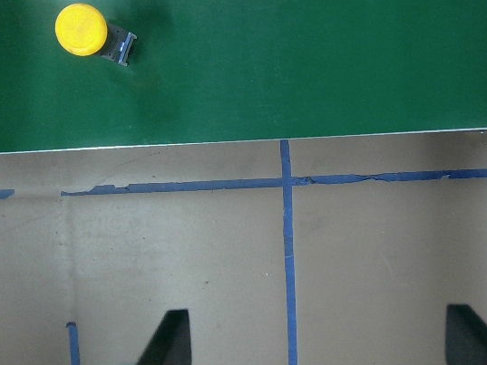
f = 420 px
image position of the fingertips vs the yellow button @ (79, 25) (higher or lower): lower
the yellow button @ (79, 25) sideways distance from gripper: 181 mm to the left
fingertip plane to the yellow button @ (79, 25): 203 mm
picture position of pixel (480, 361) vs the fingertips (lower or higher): lower
